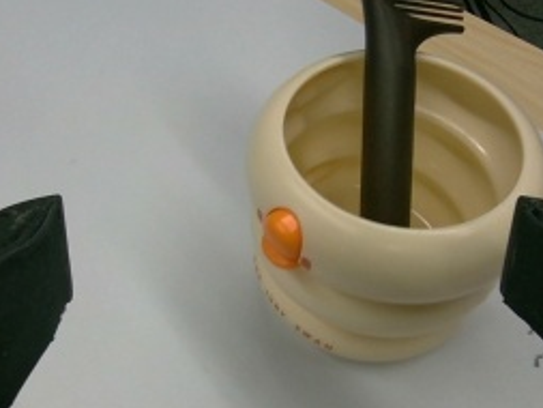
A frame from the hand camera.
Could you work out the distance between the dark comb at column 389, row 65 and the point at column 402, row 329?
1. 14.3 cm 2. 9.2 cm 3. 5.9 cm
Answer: 2
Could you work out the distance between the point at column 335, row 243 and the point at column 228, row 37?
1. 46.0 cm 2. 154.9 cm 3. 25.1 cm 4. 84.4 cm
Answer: 3
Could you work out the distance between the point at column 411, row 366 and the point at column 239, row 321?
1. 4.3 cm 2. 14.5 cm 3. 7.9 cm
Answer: 3
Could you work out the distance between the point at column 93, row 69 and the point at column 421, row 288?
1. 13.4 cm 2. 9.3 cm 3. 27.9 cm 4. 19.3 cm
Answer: 3
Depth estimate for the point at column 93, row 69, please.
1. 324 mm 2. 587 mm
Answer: 1
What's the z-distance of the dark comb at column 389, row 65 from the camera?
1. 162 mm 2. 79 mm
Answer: 1
